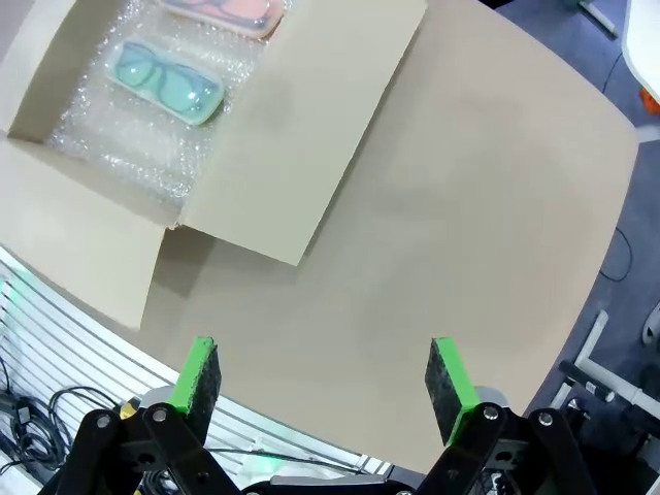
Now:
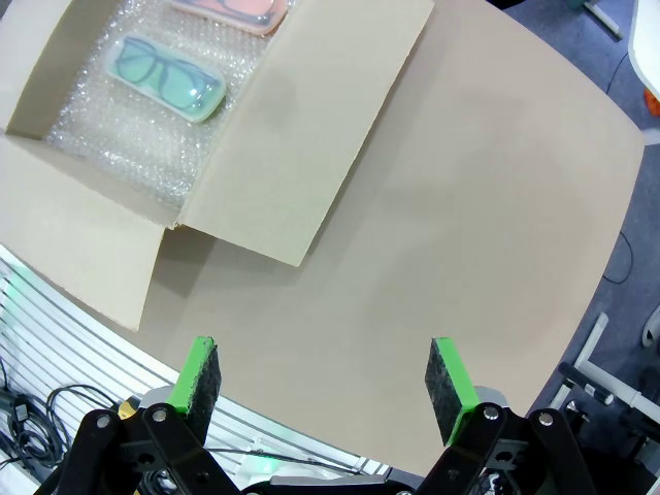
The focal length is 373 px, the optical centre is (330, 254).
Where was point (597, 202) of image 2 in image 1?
[592, 199]
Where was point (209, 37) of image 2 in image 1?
[207, 41]
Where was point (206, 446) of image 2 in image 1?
[207, 445]
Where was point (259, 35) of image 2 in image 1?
[256, 39]
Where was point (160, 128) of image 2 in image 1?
[159, 131]
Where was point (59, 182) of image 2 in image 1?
[61, 184]
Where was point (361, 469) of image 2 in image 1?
[362, 468]
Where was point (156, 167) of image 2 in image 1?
[156, 169]
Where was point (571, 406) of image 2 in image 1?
[573, 405]
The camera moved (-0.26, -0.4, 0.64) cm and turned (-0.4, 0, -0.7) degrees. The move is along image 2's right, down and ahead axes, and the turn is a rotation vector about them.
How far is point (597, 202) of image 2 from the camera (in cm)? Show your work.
Match in image 1: (592, 199)
Lens distortion: too large to triangulate
Depth by eye: about 41.4 cm
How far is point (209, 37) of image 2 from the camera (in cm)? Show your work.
Match in image 1: (207, 41)
Lens distortion: too large to triangulate
Depth by eye: about 36.5 cm
